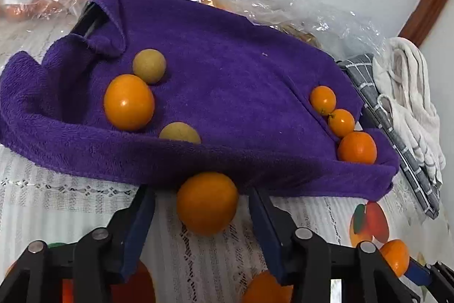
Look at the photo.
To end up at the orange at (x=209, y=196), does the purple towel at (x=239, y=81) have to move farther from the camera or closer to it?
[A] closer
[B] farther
[A] closer
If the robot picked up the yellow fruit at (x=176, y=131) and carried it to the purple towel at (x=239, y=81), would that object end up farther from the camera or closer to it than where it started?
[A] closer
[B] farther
[B] farther
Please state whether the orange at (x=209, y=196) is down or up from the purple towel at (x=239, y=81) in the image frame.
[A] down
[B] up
[A] down
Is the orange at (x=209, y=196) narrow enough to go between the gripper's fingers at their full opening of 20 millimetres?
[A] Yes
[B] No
[B] No
